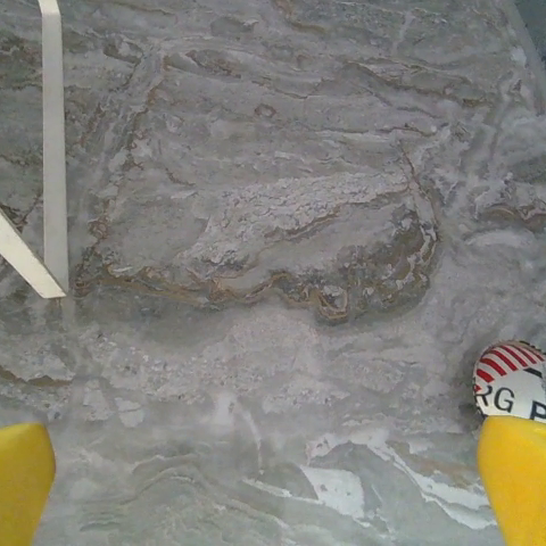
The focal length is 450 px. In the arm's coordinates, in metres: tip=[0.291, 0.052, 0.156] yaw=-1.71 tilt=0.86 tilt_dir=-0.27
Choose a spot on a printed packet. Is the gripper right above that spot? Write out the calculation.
Printed packet: at (544, 393)
Spot straight below the gripper: (226, 456)
Gap right in the picture ≈ 0.157 m
Gap up in the picture ≈ 0.026 m
Picture right, in the arm's axes = (cos(yaw), sin(yaw)) = (cos(-1.71), sin(-1.71)) = (-0.139, -0.990)
Picture up, in the arm's axes = (-sin(yaw), cos(yaw)) = (0.990, -0.139)
Move = gap right * picture right + gap up * picture up = 0.157 * (-0.139, -0.990) + 0.026 * (0.990, -0.139) = (0.004, -0.159) m
Target = tip + move = (0.291, 0.052) + (0.004, -0.159) = (0.295, -0.107) m
Length of the move = sqrt(0.004^2 + (-0.159)^2) = 0.159 m
Lined up (within 0.02 m)? 0.159 >= 0.02, so no
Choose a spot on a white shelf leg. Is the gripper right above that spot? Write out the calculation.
White shelf leg: at (52, 137)
Spot straight below the gripper: (226, 456)
Gap right in the picture ≈ -0.107 m
Gap up in the picture ≈ 0.179 m
Picture right, in the arm's axes = (cos(yaw), sin(yaw)) = (cos(-1.71), sin(-1.71)) = (-0.139, -0.990)
Picture up, in the arm's axes = (-sin(yaw), cos(yaw)) = (0.990, -0.139)
Move = gap right * picture right + gap up * picture up = -0.107 * (-0.139, -0.990) + 0.179 * (0.990, -0.139) = (0.192, 0.081) m
Target = tip + move = (0.291, 0.052) + (0.192, 0.081) = (0.483, 0.133) m
Length of the move = sqrt(0.192^2 + 0.081^2) = 0.208 m
Lined up (within 0.02 m)? 0.208 >= 0.02, so no
